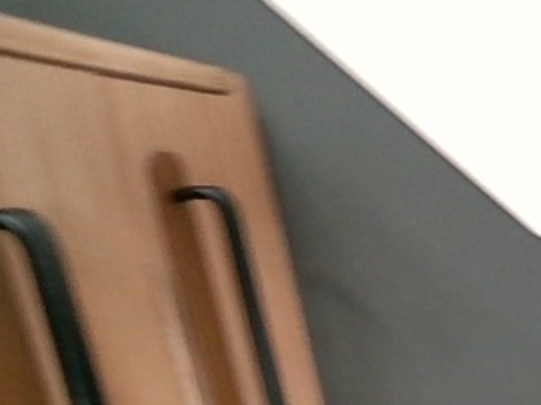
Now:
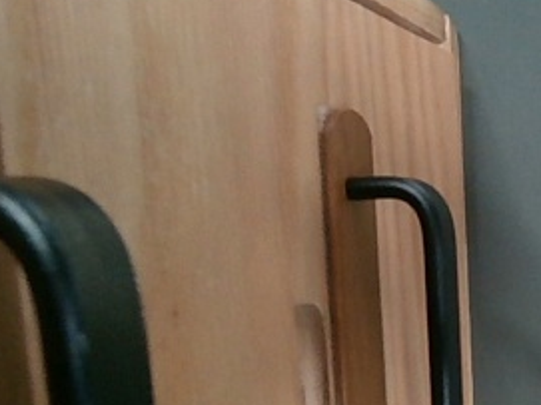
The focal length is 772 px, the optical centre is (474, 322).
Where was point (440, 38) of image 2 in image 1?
[230, 91]
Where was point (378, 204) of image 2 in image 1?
[194, 203]
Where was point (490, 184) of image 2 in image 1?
[287, 180]
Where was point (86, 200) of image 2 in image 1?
[32, 212]
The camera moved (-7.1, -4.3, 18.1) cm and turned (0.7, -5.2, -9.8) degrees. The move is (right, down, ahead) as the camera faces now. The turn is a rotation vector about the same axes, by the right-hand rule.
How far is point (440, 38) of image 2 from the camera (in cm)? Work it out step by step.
In image 1: (230, 91)
Lens distortion: small
Corrected for the turn = (230, 91) rotated by (-0.7, 5.2, 9.8) degrees = (346, 75)
Parallax in x = 346 - 440 = -94 px
Pixels from centre = 346 - 474 = -128 px
Depth = (focal length * move right - pixels from centre * move ahead) / parallax = (772 * (-7.1) - (-128) * 18.1) / (-94) = (-5481.2 - (-2316.8)) / (-94) = -3164.4 / (-94) = 33.7 cm
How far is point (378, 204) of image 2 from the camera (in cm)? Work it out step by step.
In image 1: (194, 203)
Lens distortion: small
Corrected for the turn = (194, 203) rotated by (-0.7, 5.2, 9.8) degrees = (294, 177)
Parallax in x = 294 - 378 = -84 px
Pixels from centre = 294 - 474 = -180 px
Depth = (focal length * move right - pixels from centre * move ahead) / parallax = (772 * (-7.1) - (-180) * 18.1) / (-84) = (-5481.2 - (-3258)) / (-84) = -2223.2 / (-84) = 26.5 cm
